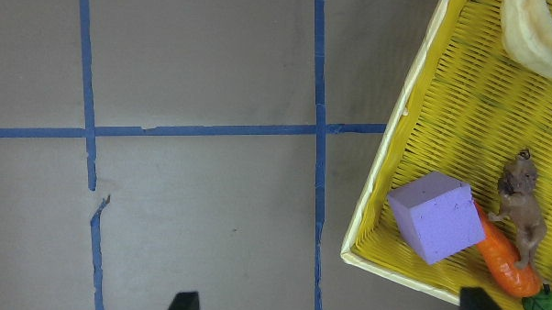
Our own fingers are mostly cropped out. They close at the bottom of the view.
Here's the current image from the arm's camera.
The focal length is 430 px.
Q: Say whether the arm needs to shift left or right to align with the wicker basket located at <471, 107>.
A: I'm going with right.
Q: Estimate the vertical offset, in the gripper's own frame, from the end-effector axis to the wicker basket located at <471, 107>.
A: Shift 6.8 centimeters up.
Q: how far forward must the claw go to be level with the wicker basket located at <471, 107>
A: Still 29.3 centimeters.
